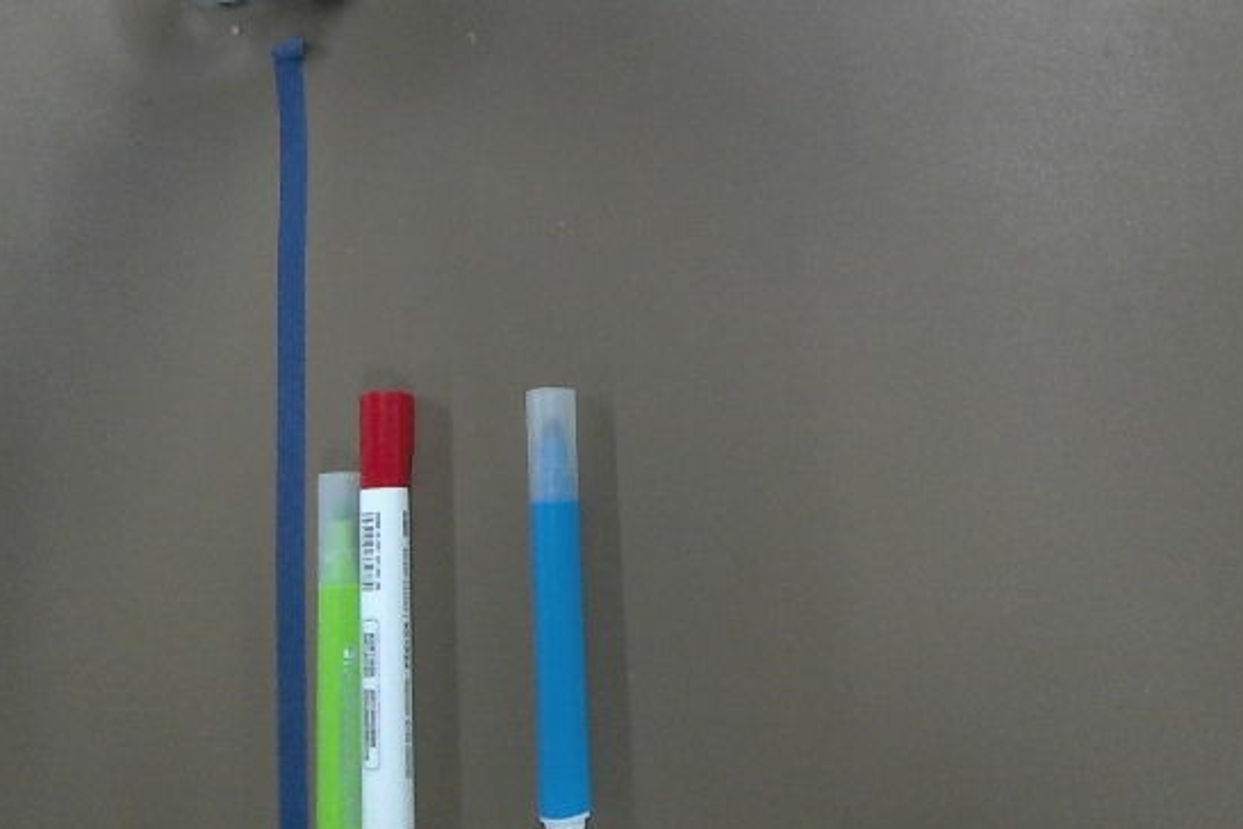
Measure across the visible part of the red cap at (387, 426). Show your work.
Real size ≈ 3.0 cm
Endpoints: (387, 392), (387, 486)
Size in pixels = 486 - 392 = 94 px
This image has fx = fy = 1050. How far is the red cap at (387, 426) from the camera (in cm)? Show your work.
Depth = focal length · real size / size in pixels = 1050 · 3.0 / 94 = 33.5 cm
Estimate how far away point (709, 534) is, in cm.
32.7
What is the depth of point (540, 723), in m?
0.316
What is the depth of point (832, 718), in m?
0.314
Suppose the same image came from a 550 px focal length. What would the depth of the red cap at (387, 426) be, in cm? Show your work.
Depth = focal length · real size / size in pixels = 550 · 3.0 / 94 = 17.6 cm
